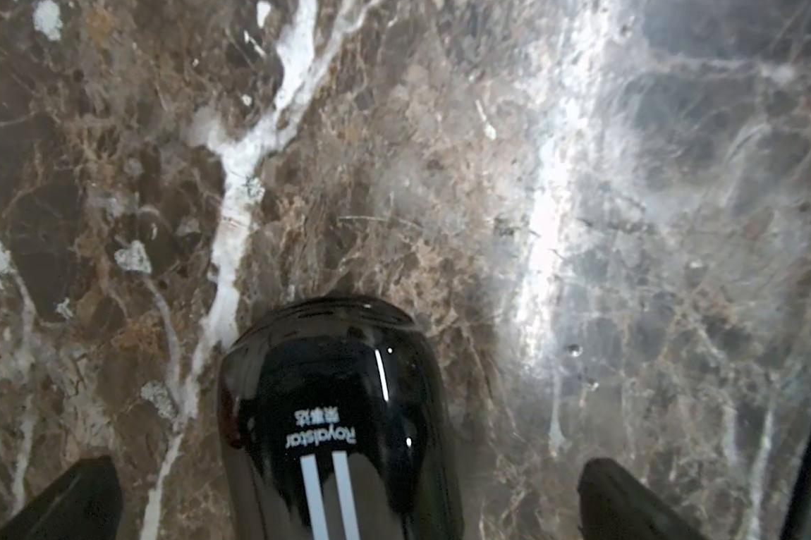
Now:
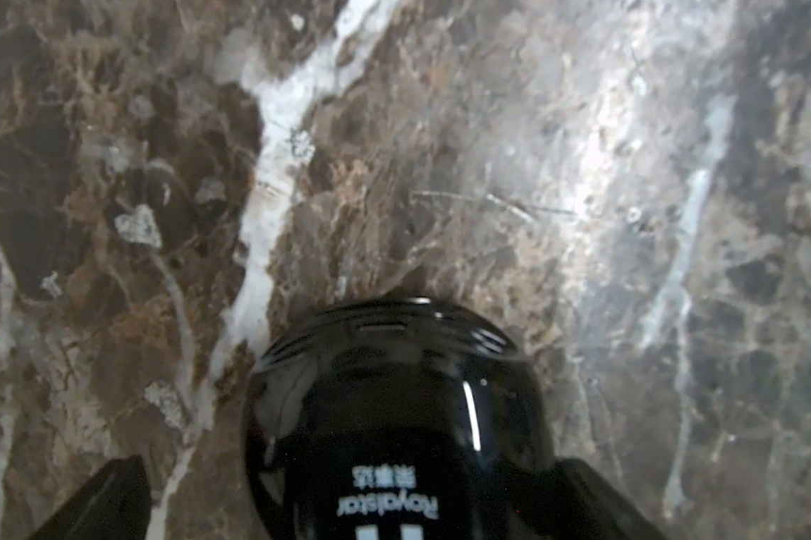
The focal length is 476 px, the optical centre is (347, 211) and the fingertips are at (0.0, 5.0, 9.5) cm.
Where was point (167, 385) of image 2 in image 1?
[159, 384]
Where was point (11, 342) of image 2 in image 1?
[31, 358]
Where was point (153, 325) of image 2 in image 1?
[146, 335]
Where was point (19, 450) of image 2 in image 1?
[37, 450]
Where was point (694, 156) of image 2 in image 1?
[534, 178]
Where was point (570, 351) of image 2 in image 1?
[465, 329]
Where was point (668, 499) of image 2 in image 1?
[553, 441]
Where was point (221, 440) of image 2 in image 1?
[203, 426]
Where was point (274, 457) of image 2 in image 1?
[240, 411]
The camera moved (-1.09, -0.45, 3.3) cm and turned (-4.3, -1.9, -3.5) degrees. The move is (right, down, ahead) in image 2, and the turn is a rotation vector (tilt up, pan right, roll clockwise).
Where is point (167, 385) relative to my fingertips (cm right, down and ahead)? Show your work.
Match in image 1: (159, 384)
Lens distortion: small
Without the rotation = (159, 384) rotated by (4.3, 1.9, 3.5) degrees = (172, 332)
Parallax in y = 332 - 385 = -53 px
Pixels from centre = 332 - 211 = 121 px
Depth = (focal length * move down - pixels from centre * move ahead) / parallax = (476 * (-0.45) - 121 * 3.3) / (-53) = (-214.2 - 399.3) / (-53) = -613.5 / (-53) = 11.6 cm
Right of the camera ≈ -4.4 cm
Down from the camera ≈ 4.0 cm
From the fingertips = (right, down, depth) - fingertips = (-4.4, 4.0, 11.6) - (0.0, 5.0, 9.5) = (-4.4, -1.0, 2.1) cm
Between the fingers? no
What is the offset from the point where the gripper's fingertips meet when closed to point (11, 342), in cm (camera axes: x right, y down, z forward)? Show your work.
Match in image 1: (31, 358)
Lens distortion: small, but non-square pixels can throw off triangulation
Estimated depth ≈ 11.1 cm
Right of the camera ≈ -7.8 cm
Down from the camera ≈ 2.9 cm
From the fingertips = (right, down, depth) - fingertips = (-7.8, 2.9, 11.1) - (0.0, 5.0, 9.5) = (-7.8, -2.1, 1.6) cm
Between the fingers? no
